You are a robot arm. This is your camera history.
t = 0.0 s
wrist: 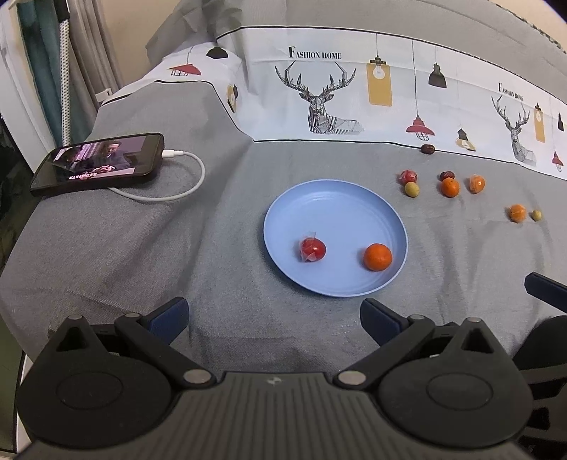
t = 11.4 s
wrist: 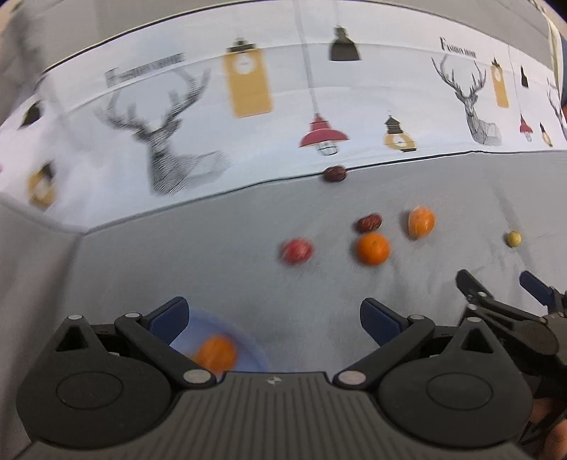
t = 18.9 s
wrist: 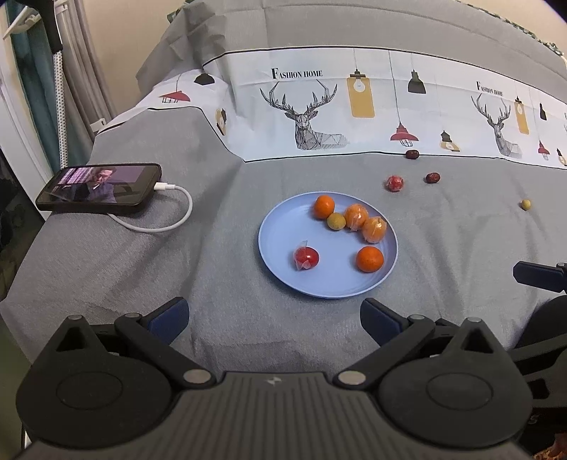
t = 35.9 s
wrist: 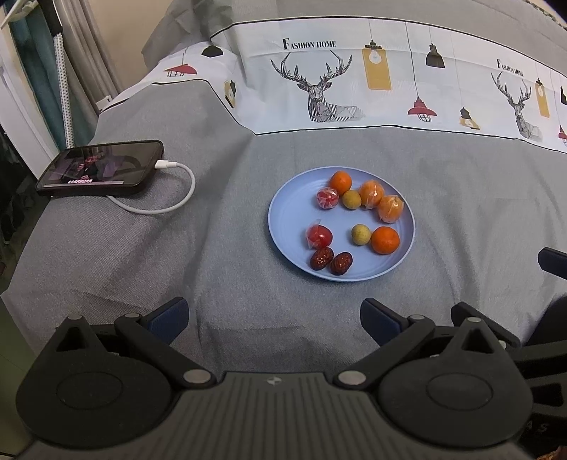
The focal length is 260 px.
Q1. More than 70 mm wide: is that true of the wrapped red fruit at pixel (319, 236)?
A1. No.

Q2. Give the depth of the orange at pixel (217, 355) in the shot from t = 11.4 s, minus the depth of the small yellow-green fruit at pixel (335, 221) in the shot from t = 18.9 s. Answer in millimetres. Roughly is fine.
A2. -173

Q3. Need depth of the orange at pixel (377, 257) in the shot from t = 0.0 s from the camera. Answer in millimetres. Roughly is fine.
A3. 314

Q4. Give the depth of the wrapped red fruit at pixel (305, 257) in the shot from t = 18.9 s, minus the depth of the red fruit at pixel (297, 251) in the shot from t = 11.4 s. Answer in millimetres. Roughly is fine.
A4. 57

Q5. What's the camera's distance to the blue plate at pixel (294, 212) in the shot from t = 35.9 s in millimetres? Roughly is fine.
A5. 368

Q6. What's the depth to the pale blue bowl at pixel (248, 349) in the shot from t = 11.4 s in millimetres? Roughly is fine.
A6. 223

